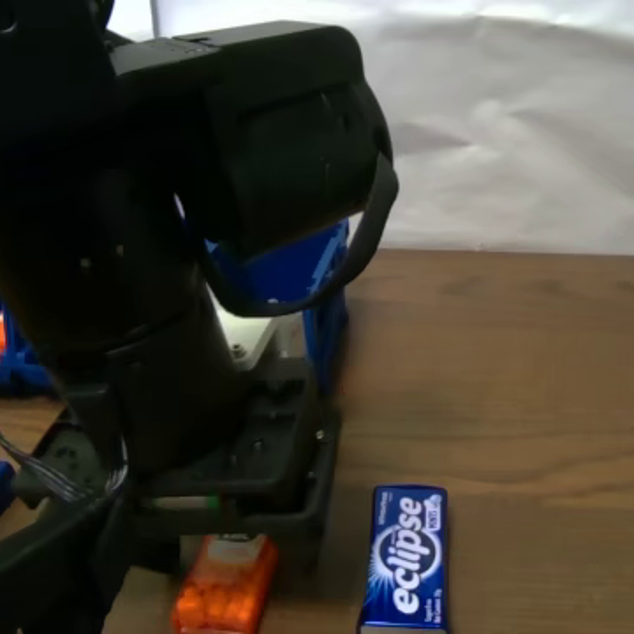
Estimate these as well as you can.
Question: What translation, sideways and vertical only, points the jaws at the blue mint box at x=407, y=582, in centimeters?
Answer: Right by 0.1 cm; down by 14.5 cm

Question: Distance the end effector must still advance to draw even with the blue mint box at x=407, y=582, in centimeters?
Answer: Approximately 9.4 cm

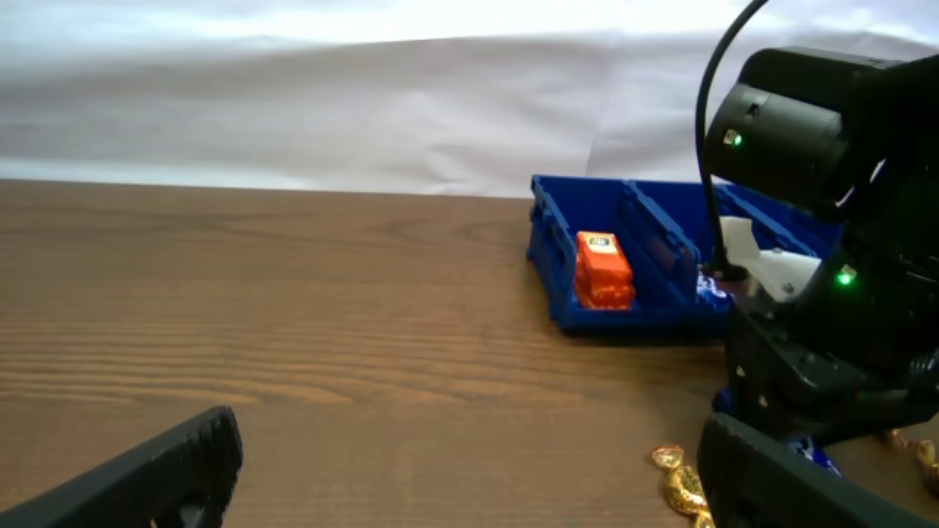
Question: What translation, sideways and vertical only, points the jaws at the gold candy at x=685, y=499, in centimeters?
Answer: Right by 12.1 cm; down by 16.4 cm

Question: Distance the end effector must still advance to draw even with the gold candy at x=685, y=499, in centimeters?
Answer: Approximately 11.7 cm

